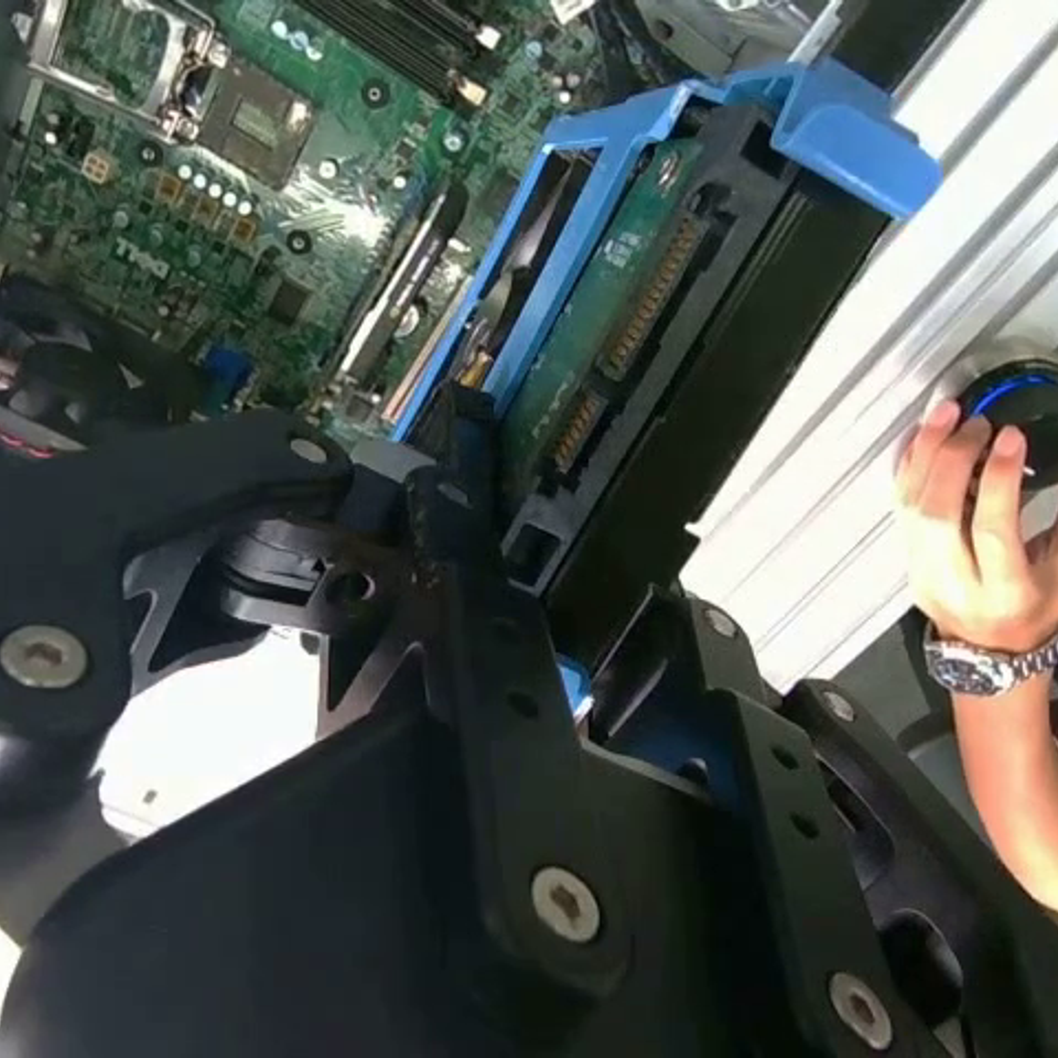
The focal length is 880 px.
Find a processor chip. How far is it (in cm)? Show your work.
Position in the image: (256, 126)
Endpoints: (212, 101), (302, 147)
Apparent size = √((302 - 212)² + (147 - 101)²) = 101 px
Real size ≈ 4.2 cm
Depth = focal length × real size / apparent size = 880 × 4.2 / 101 = 36.6 cm
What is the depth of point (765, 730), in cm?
9.6
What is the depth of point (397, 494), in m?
0.12
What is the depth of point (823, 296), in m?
0.11
